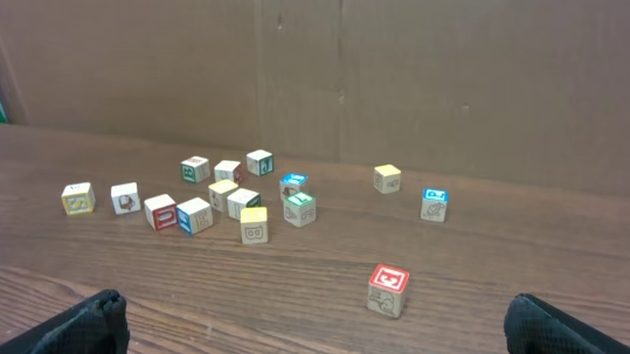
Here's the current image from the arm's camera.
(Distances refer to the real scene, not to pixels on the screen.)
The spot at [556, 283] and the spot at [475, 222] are 12.1 cm apart.
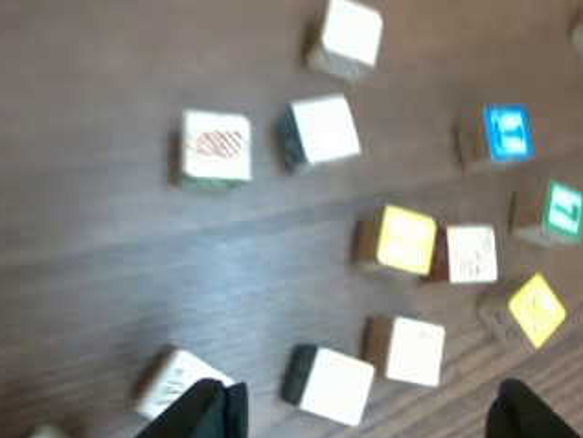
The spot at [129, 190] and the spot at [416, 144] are 16.5 cm apart.
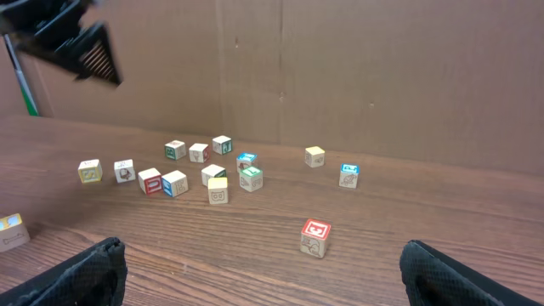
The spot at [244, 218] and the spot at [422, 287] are 33.6 cm apart.
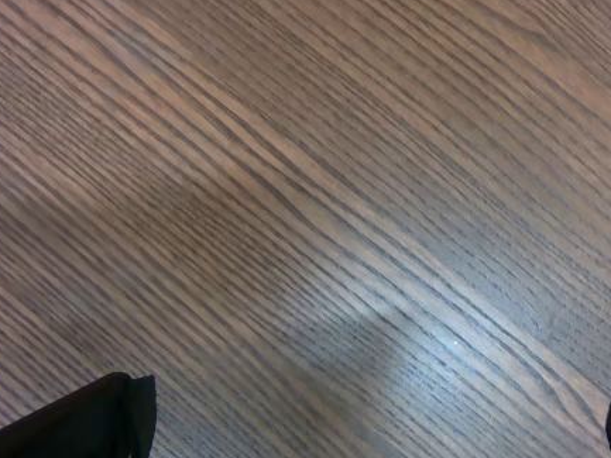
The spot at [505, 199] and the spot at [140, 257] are 15.3 cm apart.
